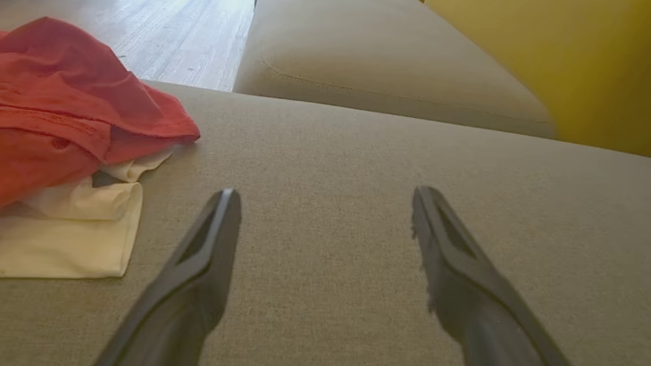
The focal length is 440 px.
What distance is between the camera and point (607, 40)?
72.9 cm

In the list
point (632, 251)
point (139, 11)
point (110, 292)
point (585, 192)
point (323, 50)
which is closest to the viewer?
point (110, 292)

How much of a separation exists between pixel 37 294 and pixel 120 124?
0.123 metres

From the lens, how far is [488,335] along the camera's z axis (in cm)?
7.1

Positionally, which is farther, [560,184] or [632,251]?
[560,184]

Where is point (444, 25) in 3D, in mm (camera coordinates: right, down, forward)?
(317, -420, 1131)

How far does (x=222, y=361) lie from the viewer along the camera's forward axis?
0.726 ft

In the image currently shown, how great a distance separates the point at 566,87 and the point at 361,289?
733 mm

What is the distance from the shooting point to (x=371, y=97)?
709mm

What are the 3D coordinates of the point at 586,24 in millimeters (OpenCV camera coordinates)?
(485, -293, 781)

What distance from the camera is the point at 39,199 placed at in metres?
0.267

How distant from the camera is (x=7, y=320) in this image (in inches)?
8.41

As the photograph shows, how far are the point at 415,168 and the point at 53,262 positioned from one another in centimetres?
28.4

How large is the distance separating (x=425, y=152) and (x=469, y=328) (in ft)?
1.194

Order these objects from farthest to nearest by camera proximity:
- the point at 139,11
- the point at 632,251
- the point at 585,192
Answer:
the point at 139,11
the point at 585,192
the point at 632,251

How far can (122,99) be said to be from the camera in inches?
12.26

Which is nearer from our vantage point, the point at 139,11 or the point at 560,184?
the point at 560,184

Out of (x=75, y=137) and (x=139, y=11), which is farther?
(x=139, y=11)

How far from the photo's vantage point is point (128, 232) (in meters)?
0.268

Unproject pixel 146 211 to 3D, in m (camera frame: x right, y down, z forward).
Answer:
(-0.117, 0.018, 0.287)

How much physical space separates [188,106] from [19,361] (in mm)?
270

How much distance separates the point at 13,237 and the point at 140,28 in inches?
64.24

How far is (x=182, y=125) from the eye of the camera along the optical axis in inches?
13.75
